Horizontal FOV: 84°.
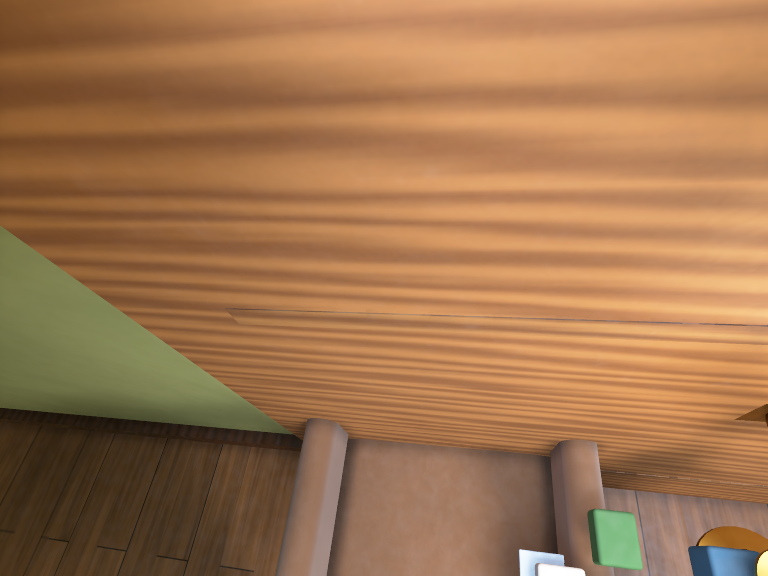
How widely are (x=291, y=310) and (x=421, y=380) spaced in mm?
317

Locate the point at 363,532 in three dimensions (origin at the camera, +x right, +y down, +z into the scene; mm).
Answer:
(-58, 694, 1204)

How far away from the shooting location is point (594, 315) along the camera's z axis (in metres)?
0.53

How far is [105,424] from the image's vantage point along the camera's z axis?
6.350 feet

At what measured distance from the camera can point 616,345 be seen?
59.2cm

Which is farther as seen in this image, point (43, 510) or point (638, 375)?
point (43, 510)

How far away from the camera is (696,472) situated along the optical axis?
1.20 metres

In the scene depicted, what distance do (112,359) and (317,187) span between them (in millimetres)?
1076

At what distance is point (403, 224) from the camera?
423 mm

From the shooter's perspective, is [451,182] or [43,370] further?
[43,370]

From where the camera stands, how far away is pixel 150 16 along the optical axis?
275 millimetres

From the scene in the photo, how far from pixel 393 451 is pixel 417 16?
1.25 metres

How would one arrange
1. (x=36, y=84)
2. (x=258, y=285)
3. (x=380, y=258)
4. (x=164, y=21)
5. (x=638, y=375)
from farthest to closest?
1. (x=638, y=375)
2. (x=258, y=285)
3. (x=380, y=258)
4. (x=36, y=84)
5. (x=164, y=21)

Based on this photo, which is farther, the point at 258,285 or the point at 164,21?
the point at 258,285

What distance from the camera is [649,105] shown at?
286 millimetres

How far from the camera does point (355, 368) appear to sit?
0.80 metres

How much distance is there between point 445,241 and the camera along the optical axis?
1.437 feet

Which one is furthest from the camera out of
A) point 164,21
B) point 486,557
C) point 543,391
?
point 486,557

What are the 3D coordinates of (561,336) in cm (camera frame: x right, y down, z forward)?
(24.4, 6.7, 58.4)

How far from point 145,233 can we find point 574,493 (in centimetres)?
103.5

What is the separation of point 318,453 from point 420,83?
40.77 inches

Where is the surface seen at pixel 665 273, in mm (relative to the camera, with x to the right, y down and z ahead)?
(292, -15, 441)

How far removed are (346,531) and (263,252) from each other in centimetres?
103.2
